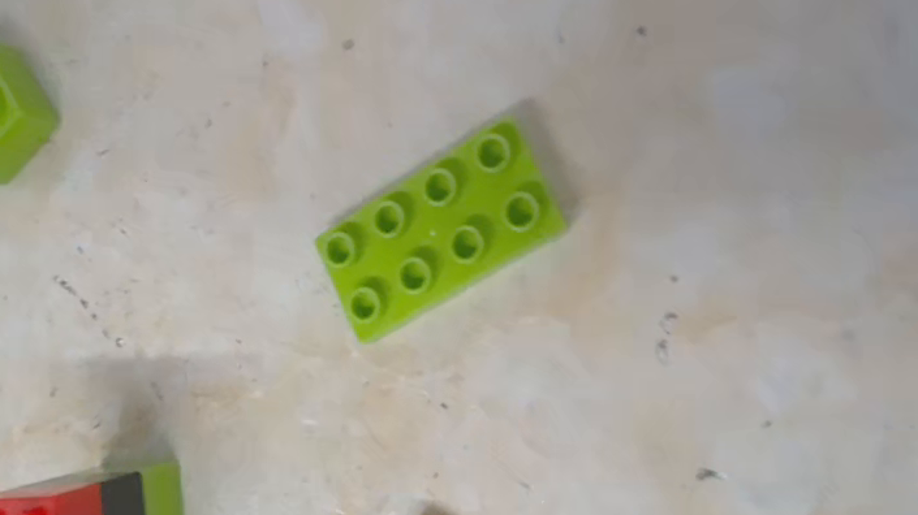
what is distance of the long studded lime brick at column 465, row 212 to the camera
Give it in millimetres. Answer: Around 231 mm
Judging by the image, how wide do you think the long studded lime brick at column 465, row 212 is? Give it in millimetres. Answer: Around 33 mm
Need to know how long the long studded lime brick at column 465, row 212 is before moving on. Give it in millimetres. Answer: Around 63 mm
